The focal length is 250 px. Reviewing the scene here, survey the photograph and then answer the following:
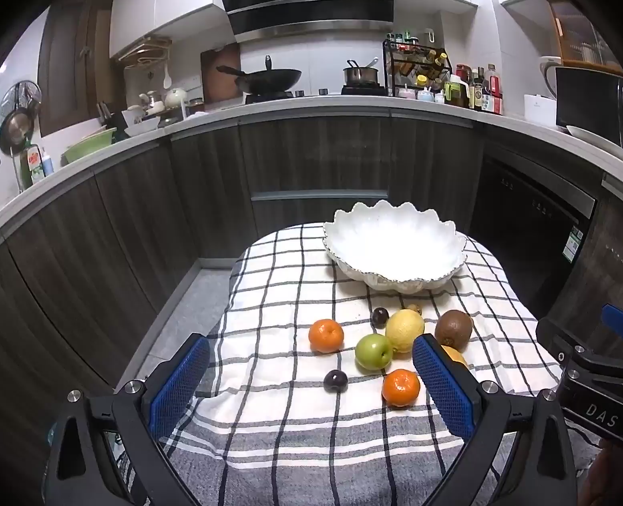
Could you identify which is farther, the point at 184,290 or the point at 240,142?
the point at 184,290

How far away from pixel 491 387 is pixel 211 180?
1135mm

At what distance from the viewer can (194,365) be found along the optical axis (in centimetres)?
8.6

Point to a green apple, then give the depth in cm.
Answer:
(372,352), 27.1 cm

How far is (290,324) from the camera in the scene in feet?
1.203

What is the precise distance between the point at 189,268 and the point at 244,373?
105.3 cm

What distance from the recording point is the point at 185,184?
1.022 meters

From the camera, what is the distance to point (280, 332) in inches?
13.95

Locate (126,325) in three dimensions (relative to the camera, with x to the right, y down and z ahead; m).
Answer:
(-0.701, 0.265, 0.707)

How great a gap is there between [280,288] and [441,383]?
382mm

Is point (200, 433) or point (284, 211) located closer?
point (200, 433)

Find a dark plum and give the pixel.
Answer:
[335,380]

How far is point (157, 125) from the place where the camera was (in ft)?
2.923

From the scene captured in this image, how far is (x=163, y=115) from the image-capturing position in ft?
3.802

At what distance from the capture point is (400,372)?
247 millimetres

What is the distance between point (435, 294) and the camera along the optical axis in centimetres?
39.5

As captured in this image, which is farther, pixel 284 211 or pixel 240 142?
pixel 284 211

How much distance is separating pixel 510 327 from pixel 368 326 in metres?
0.259

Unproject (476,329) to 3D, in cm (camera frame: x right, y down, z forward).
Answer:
(26.6, 12.0, 31.7)
